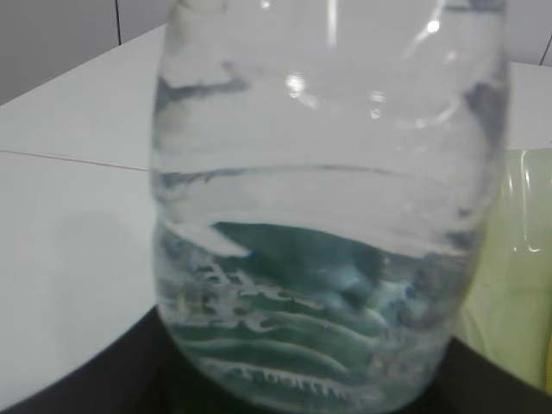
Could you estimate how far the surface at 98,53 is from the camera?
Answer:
85 cm
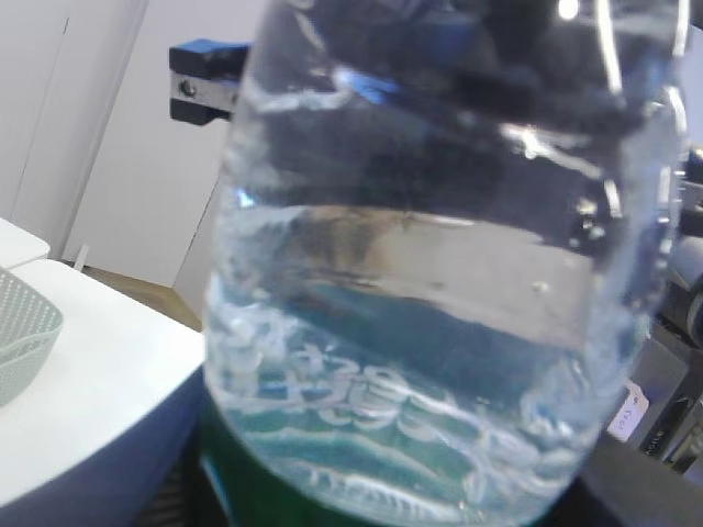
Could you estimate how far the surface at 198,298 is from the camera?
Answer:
195 cm
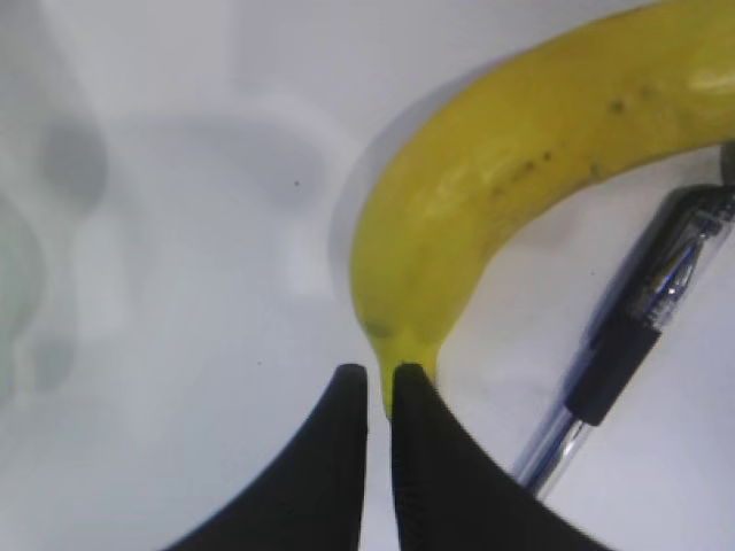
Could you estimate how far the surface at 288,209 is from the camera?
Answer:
17 cm
